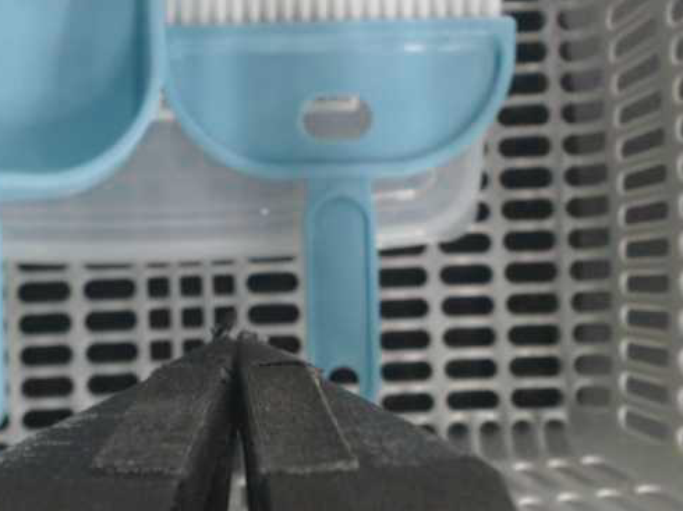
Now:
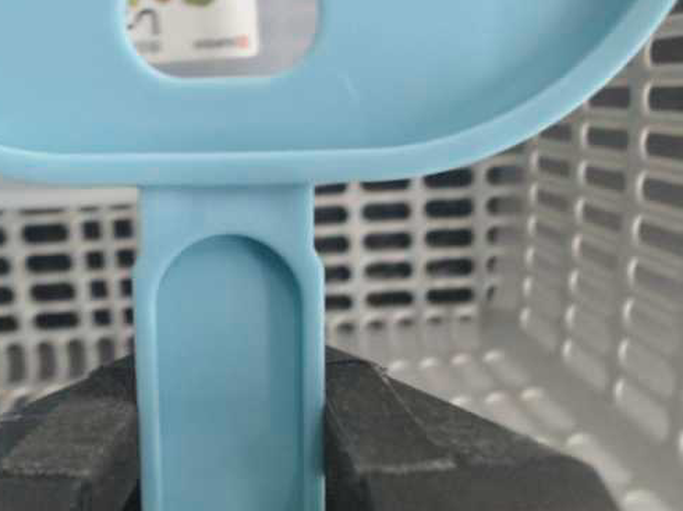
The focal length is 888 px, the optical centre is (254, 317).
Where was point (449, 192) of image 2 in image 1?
[532, 287]
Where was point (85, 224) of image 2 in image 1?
[153, 312]
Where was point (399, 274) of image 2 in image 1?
[482, 373]
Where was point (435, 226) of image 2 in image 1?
[519, 321]
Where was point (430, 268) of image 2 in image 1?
[514, 366]
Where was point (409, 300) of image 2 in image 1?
[493, 402]
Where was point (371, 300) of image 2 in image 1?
[453, 400]
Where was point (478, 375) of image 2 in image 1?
[579, 474]
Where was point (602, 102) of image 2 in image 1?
out of view
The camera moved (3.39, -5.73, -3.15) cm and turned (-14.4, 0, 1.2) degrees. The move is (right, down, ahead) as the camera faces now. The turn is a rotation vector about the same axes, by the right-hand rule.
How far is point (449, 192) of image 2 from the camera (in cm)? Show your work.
Same point in image 1: (532, 287)
Lens distortion: small
With the camera's turn undone = (532, 287) rotated by (14.4, 0, -1.2) degrees = (541, 51)
Parallax in y = 51 − 192 = -141 px
Pixels from centre = 51 − 317 = -266 px
Depth = (focal length × move down − pixels from centre × move ahead) / parallax = (888 × (-5.73) − (-266) × (-3.15)) / (-141) = (-5088.24 − 837.9) / (-141) = -5926.14 / (-141) = 42.0 cm
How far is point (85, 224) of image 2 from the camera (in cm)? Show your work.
Same point in image 1: (153, 312)
Lens distortion: small
With the camera's turn undone = (153, 312) rotated by (14.4, 0, -1.2) degrees = (147, 86)
Parallax in y = 86 − 224 = -138 px
Pixels from centre = 86 − 317 = -231 px
Depth = (focal length × move down − pixels from centre × move ahead) / parallax = (888 × (-5.73) − (-231) × (-3.15)) / (-138) = (-5088.24 − 727.65) / (-138) = -5815.89 / (-138) = 42.1 cm
